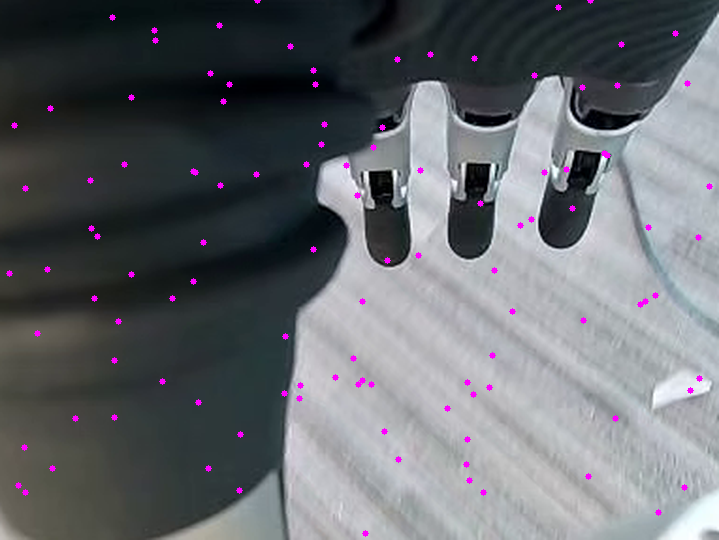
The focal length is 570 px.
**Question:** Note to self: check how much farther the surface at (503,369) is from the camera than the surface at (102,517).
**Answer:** 493 millimeters

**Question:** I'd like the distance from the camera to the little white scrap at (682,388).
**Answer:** 478 millimeters

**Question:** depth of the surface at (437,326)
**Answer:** 591 millimeters

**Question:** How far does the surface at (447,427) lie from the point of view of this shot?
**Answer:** 559 millimeters

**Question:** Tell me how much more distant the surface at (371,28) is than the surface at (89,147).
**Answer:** 21 millimeters

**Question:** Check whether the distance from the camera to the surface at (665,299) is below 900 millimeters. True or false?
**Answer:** true

